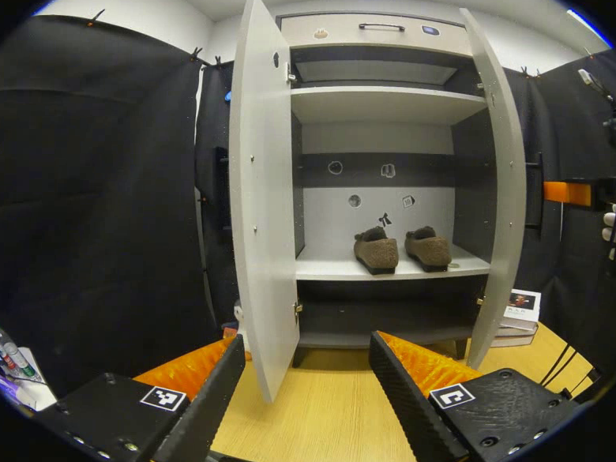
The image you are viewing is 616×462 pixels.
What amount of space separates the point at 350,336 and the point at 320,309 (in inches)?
5.88

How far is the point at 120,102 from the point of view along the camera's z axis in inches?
25.17

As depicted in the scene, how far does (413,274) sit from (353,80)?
670mm

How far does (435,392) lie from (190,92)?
1.403 metres

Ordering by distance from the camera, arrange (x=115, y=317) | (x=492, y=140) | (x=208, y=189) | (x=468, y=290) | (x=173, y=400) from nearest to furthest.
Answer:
1. (x=173, y=400)
2. (x=492, y=140)
3. (x=468, y=290)
4. (x=115, y=317)
5. (x=208, y=189)

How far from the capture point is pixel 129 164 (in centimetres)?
76.4

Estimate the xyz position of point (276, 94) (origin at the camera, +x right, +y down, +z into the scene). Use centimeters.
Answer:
(-5.4, -26.9, 37.8)

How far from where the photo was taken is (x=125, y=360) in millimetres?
722

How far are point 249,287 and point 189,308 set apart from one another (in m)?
1.050

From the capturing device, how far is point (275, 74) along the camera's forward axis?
0.364m

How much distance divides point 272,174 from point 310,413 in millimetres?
526

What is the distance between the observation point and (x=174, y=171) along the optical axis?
3.293 ft

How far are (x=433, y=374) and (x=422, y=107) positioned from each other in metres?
0.625

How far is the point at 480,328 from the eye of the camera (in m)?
0.460

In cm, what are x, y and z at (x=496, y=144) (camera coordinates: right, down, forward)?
(41.7, -21.4, 41.3)

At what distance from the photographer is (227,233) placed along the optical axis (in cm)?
121.7

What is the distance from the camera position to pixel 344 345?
54.6 centimetres

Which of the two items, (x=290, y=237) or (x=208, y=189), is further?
(x=208, y=189)

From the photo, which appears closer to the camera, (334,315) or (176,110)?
(334,315)

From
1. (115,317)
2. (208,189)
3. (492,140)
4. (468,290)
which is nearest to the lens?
(492,140)

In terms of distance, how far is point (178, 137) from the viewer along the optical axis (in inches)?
38.74

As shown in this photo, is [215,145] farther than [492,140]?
Yes

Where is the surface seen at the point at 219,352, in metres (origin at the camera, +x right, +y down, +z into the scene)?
(-0.052, 0.082, 0.127)
